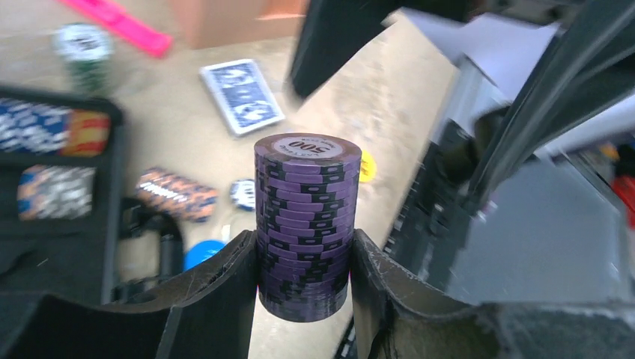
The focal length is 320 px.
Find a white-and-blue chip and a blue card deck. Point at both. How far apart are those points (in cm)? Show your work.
White-and-blue chip: pixel (243, 187), depth ≈ 36.0 cm
Blue card deck: pixel (232, 78), depth ≈ 38.5 cm
Gap across the image ≈ 13.1 cm
Depth gap = 38.5 − 36.0 = 2.5 cm
Distance = √(gap across the image² + depth gap²) = √(13.1² + 2.5²) = 13.3 cm
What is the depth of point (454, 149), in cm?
49.9
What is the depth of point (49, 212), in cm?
23.2
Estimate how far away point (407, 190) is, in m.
0.493
